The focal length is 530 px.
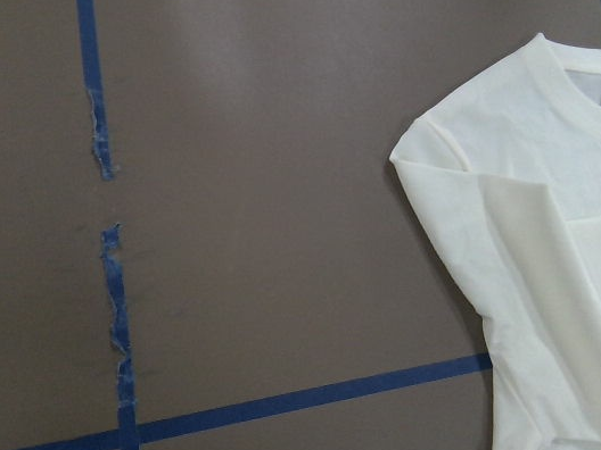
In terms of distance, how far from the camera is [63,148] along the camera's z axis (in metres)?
0.308

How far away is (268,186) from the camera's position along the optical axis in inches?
12.90

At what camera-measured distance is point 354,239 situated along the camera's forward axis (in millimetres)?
330

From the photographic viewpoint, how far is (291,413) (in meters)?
0.292

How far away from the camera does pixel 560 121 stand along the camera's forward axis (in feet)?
1.273

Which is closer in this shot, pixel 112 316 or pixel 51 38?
pixel 112 316

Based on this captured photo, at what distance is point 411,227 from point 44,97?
0.238m

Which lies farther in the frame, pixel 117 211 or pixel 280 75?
pixel 280 75

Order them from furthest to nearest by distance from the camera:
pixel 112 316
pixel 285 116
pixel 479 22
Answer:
pixel 479 22 > pixel 285 116 > pixel 112 316

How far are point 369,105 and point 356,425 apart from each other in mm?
205

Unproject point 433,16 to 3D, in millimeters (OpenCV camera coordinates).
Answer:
(97, -152, 393)

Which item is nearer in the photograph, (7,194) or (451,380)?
(7,194)

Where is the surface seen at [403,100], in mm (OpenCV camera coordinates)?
(70, -85, 367)

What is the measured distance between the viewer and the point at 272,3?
36.7cm

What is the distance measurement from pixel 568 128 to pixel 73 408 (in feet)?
1.218

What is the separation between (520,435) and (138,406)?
221mm

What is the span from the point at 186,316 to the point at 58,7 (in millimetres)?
211

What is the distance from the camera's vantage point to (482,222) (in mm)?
346

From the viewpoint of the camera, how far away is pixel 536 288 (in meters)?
0.337

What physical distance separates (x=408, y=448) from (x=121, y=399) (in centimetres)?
16.2

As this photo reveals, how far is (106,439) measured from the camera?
269 millimetres

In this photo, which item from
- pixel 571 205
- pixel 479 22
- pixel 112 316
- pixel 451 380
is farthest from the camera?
pixel 479 22

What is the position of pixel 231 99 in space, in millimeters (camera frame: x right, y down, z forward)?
(-44, -80, 340)
